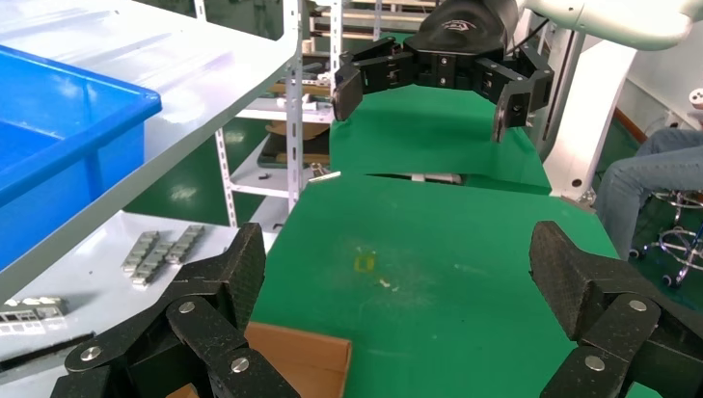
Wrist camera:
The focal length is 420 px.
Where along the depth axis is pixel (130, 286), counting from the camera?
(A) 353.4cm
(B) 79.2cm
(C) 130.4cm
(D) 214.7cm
B
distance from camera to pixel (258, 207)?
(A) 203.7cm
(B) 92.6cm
A
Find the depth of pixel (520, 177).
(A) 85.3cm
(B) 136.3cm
B
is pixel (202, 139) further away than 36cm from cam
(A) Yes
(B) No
A
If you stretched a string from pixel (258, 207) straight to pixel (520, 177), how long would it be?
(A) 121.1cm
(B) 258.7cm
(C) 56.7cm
A
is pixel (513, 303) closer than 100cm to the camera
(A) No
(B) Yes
B
